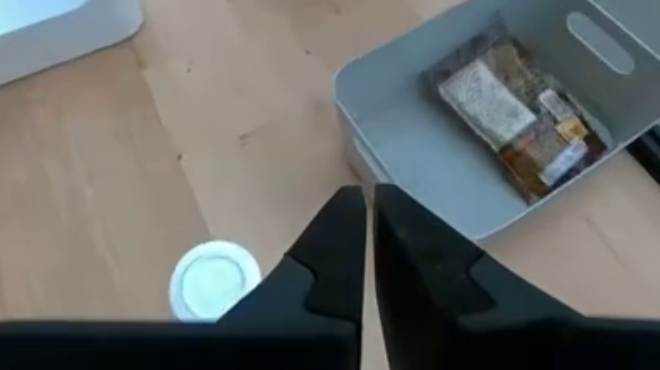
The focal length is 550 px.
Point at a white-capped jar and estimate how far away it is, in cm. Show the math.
Location: (216, 281)
Edge pixels: (172, 313), (244, 249)
Size in the image = sqrt((244 - 172)^2 + (313 - 249)^2) = 96 px
Physical size ≈ 4.3 cm
Depth = focal length * physical size / size in the image = 550 * 4.3 / 96 = 24.6 cm
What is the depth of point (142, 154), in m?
0.418
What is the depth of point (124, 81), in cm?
45.4
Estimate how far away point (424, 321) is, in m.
0.069
